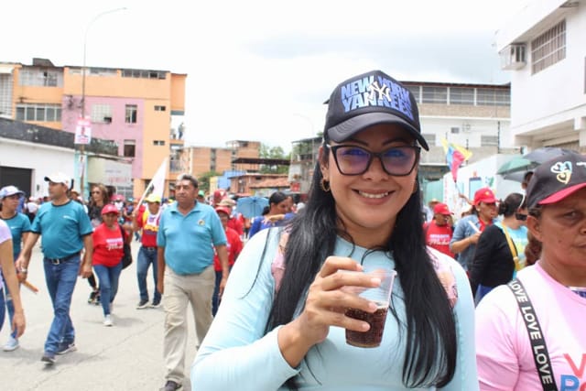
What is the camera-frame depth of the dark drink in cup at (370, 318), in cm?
135.5
